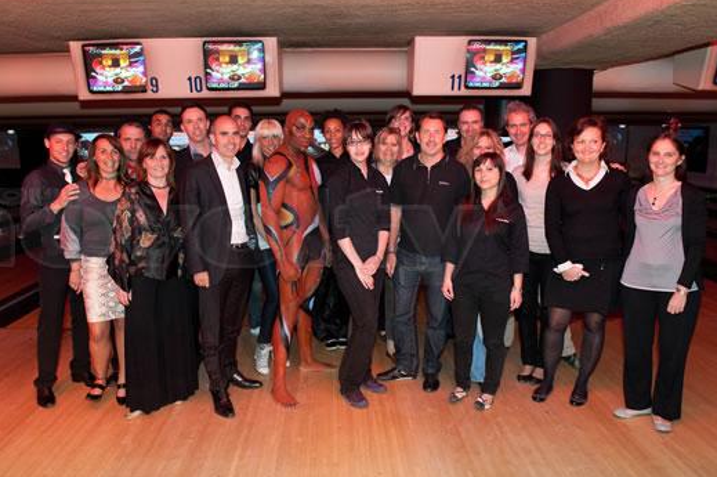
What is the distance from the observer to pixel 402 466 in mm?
2306

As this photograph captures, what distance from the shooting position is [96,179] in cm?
257

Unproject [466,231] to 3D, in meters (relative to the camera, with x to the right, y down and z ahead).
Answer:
(0.50, -0.03, 2.66)

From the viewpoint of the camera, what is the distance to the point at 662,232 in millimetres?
2437

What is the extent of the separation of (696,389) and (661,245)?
1090 millimetres

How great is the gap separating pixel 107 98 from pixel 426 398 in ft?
10.3

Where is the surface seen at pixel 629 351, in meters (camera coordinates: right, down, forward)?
(1.23, 0.52, 2.64)

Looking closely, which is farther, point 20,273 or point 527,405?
point 20,273

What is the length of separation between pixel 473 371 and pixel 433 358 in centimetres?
22

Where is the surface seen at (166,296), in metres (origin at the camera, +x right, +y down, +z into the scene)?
(-0.90, 0.27, 2.66)

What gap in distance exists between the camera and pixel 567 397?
2919mm

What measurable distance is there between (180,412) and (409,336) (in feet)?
3.95

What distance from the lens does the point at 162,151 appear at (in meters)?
2.52

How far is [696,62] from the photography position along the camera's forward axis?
181 inches

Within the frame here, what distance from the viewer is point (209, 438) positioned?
2505 mm

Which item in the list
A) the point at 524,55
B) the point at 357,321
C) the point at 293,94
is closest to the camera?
the point at 357,321

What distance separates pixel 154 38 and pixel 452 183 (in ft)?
8.62

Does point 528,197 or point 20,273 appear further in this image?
point 20,273

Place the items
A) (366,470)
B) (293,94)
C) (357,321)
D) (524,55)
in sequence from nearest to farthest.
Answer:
(366,470)
(357,321)
(524,55)
(293,94)

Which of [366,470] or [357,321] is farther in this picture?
[357,321]

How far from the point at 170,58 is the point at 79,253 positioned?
6.68ft

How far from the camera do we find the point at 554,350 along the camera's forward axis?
9.28 ft

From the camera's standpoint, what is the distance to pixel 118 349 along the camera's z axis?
2.78m
